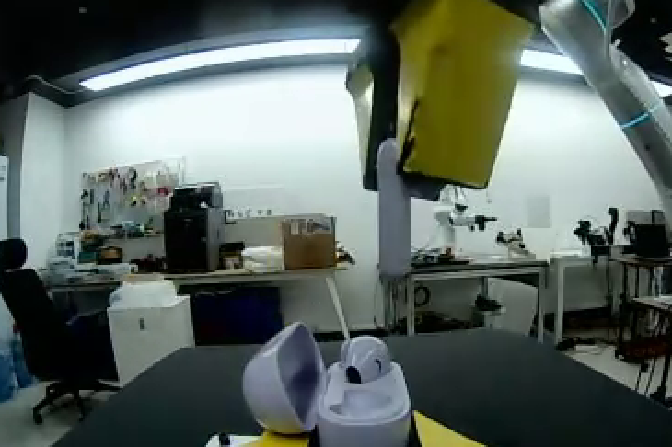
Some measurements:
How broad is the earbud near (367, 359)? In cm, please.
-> 1.4 cm.
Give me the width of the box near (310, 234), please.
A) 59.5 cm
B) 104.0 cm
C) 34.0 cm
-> C
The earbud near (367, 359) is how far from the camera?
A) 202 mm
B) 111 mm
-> B
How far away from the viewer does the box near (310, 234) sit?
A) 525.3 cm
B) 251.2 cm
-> B
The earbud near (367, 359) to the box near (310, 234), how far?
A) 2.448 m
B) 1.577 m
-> A
